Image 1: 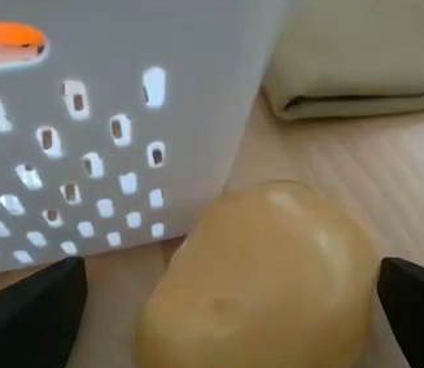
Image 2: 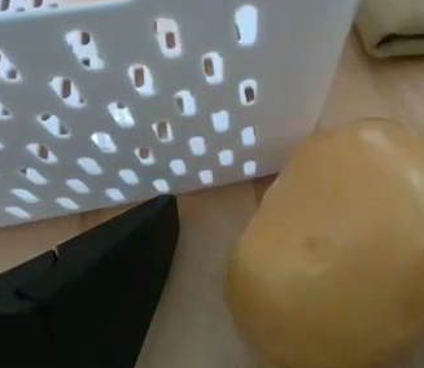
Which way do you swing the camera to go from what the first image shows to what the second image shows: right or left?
left
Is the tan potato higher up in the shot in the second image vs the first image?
yes
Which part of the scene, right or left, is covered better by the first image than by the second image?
right
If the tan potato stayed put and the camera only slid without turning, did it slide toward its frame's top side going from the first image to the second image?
no
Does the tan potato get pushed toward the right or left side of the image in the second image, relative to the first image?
right
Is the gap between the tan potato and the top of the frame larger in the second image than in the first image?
no
